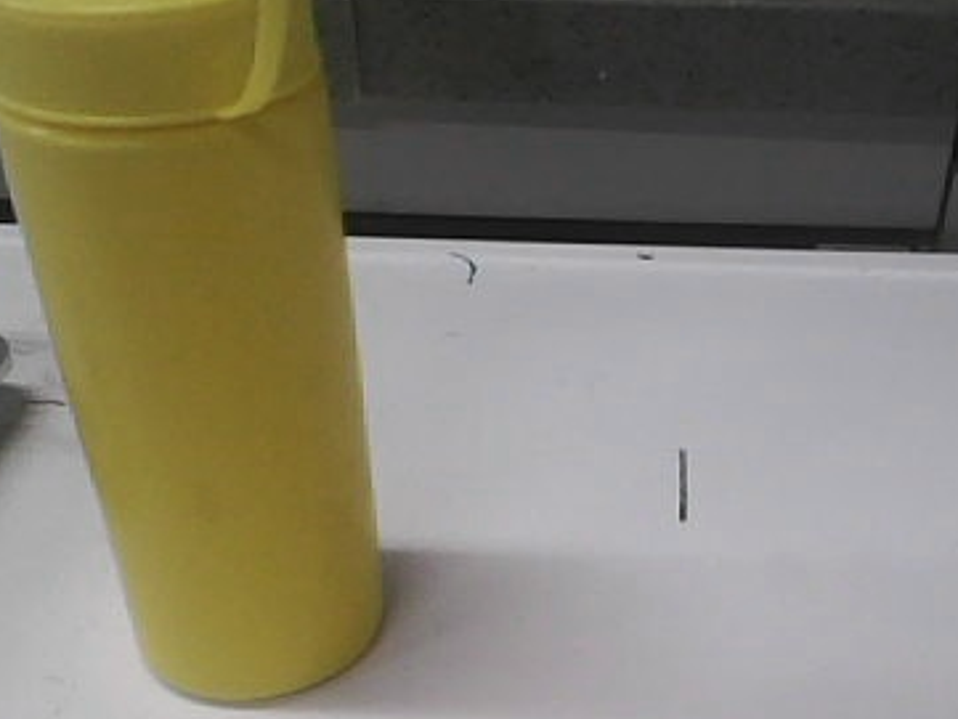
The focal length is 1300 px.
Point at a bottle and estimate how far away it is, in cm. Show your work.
Position in the image: (205, 338)
Edge pixels: (50, 335), (349, 283)
Size in the image = sqrt((349 - 50)^2 + (335 - 283)^2) = 303 px
True size: about 6.1 cm
Depth = focal length * true size / size in the image = 1300 * 6.1 / 303 = 26.2 cm
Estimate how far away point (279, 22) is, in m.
0.233
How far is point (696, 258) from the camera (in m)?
0.518
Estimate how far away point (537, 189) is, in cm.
52.0
